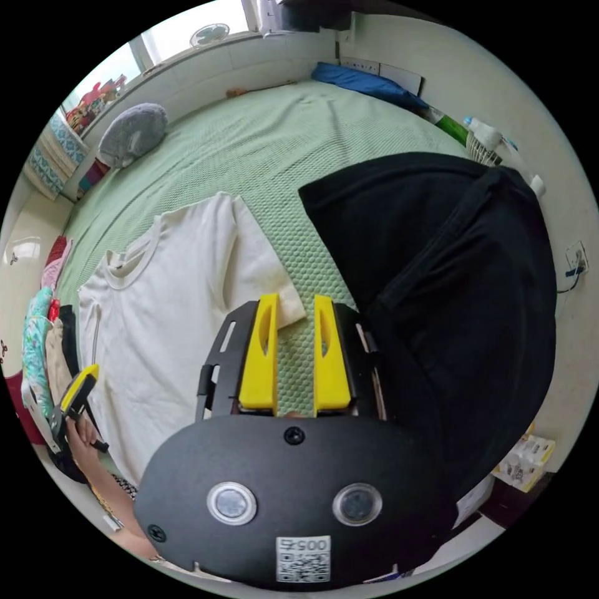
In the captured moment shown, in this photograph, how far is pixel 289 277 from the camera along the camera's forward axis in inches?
6.61

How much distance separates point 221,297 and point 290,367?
99 mm

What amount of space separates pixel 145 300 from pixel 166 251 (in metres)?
0.075

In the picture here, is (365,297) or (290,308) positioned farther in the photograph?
(290,308)

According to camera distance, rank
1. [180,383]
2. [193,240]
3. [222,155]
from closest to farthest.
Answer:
[180,383] → [193,240] → [222,155]

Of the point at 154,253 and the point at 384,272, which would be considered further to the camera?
the point at 154,253

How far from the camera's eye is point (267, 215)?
0.188 meters

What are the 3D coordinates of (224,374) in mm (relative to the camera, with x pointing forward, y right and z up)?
(68, -34, -30)

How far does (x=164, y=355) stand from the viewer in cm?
16.3

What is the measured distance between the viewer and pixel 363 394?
0.061m

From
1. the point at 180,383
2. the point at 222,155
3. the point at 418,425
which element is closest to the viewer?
the point at 418,425

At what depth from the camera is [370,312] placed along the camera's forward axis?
3.82 inches

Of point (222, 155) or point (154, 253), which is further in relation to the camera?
point (222, 155)

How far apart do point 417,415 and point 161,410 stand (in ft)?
0.879

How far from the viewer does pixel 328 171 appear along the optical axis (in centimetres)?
19.9

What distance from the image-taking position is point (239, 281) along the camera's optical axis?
0.172m

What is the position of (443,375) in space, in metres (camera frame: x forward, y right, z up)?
(0.072, 0.078, -0.040)

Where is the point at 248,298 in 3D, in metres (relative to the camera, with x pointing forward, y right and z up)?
(0.167, -0.053, 0.005)

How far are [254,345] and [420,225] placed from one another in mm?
107

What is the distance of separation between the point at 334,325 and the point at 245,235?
15.3 centimetres

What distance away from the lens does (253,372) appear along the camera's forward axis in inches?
2.72

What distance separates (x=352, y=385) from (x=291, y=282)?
4.69 inches

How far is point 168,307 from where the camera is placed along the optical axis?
176 mm
